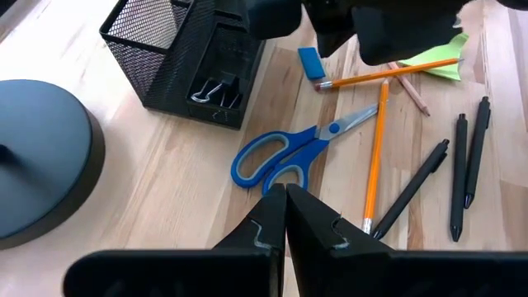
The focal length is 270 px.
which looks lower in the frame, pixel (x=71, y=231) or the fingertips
pixel (x=71, y=231)

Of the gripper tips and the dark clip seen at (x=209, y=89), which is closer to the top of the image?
the dark clip seen at (x=209, y=89)

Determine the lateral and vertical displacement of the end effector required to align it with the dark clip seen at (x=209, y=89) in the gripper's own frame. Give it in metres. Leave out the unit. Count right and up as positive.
(-0.067, 0.022)

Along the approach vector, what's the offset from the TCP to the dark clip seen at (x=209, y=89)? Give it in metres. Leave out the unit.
0.177

